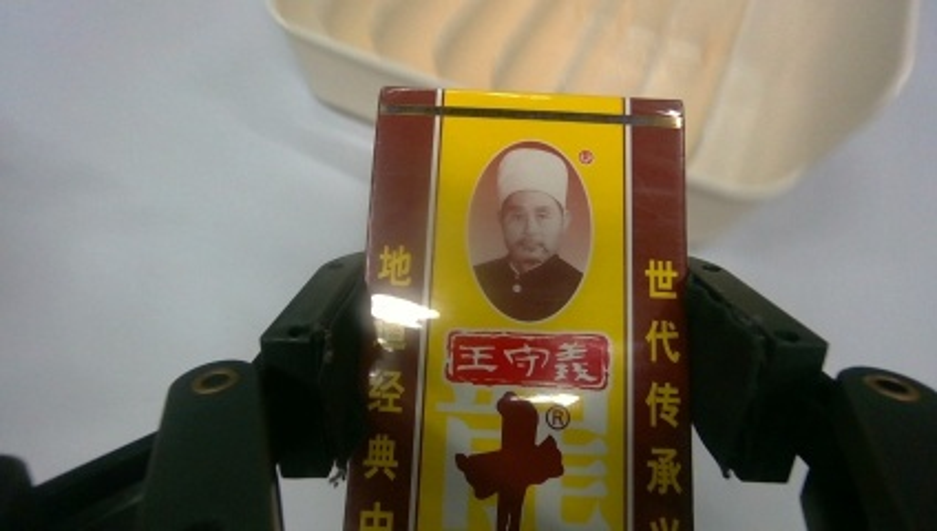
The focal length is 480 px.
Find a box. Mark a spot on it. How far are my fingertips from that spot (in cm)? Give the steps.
Where the fingertips would meet: at (505, 293), depth: about 11.2 cm
Box: at (529, 370), depth: about 7.3 cm
Forward = object depth - fingertip depth = 7.3 - 11.2 = -3.9 cm
Right of the fingertips: about 0.1 cm
Down from the fingertips: about 0.9 cm
Distance = sqrt(forward^2 + right^2 + down^2) = sqrt((-3.9)^2 + 0.1^2 + 0.9^2) = 4.0 cm
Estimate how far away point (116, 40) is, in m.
0.27
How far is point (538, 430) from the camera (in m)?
0.07
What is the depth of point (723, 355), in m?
0.07
